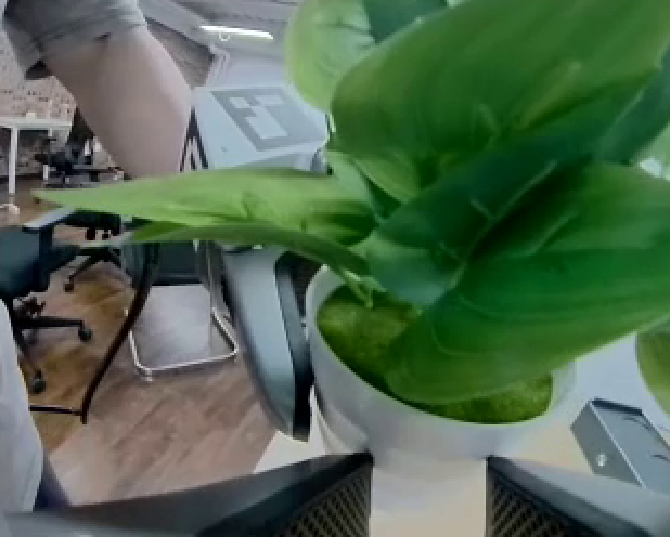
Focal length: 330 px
<question>how far away is point (335, 252) from point (202, 427)
Measure in centimetres.</question>
<answer>Roughly 130.2 centimeters.</answer>
<question>Point (514, 282) is how far from the camera? Measure in centimetres.</question>
<answer>Roughly 6.7 centimeters.</answer>
<question>Point (263, 302) vs point (456, 520): is the first one farther from the camera?</question>
<answer>No.</answer>
<question>Which of these is closer to the viewer: point (335, 252) or point (202, 427)?</question>
<answer>Point (335, 252).</answer>
<question>I wonder if point (525, 477) is further away from the camera than point (282, 455).</question>
<answer>No.</answer>
